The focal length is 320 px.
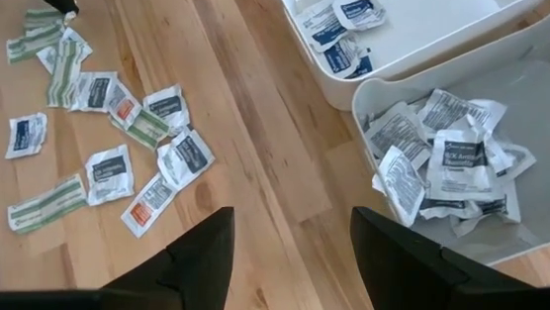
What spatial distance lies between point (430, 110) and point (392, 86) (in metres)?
0.055

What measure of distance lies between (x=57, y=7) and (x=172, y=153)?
24.5cm

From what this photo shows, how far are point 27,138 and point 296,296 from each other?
34.9cm

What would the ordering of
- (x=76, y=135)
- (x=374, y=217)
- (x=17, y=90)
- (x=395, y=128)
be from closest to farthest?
(x=374, y=217) → (x=395, y=128) → (x=76, y=135) → (x=17, y=90)

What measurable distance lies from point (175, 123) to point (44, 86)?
187 millimetres

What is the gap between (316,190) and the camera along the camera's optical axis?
0.961ft

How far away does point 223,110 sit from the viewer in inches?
12.93

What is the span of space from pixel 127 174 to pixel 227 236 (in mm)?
276

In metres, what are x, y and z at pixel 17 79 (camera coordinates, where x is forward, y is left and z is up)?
(0.386, 0.319, 0.093)

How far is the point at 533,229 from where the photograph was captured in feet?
0.751

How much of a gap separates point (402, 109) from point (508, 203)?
0.109 m

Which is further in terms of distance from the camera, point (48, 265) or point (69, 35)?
point (69, 35)

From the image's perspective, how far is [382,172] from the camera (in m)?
0.233

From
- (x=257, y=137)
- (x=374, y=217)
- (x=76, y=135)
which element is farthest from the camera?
(x=76, y=135)

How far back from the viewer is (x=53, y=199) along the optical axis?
336mm

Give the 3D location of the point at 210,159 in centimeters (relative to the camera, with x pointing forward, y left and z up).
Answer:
(31.3, 6.4, -0.5)

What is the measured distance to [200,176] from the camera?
0.315 metres

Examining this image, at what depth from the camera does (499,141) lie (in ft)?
0.865

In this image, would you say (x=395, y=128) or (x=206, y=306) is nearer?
(x=206, y=306)

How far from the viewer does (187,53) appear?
35.3 centimetres

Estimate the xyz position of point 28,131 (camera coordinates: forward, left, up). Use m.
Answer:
(0.364, 0.288, 0.028)

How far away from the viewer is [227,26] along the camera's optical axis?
35.3cm

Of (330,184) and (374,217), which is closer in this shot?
(374,217)
